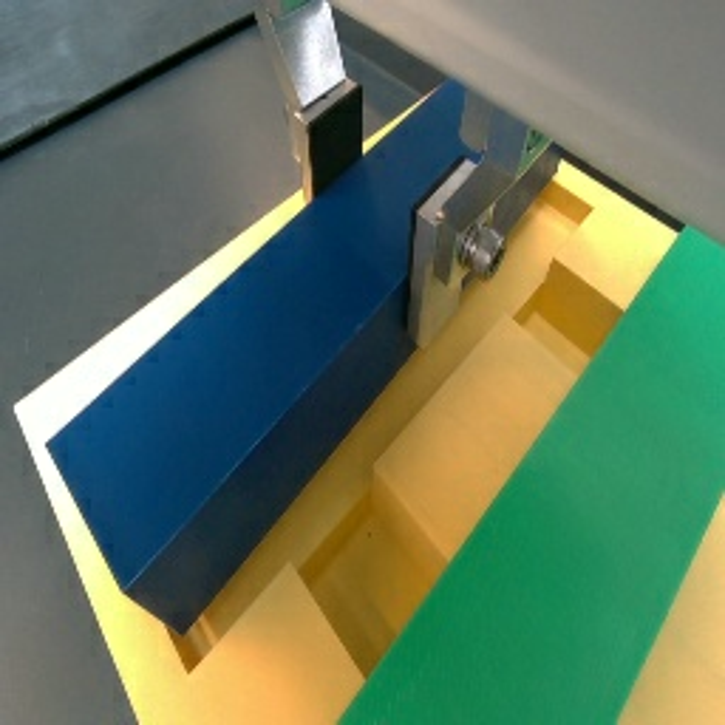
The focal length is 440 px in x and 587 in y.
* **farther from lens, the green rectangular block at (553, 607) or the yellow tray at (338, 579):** yellow tray
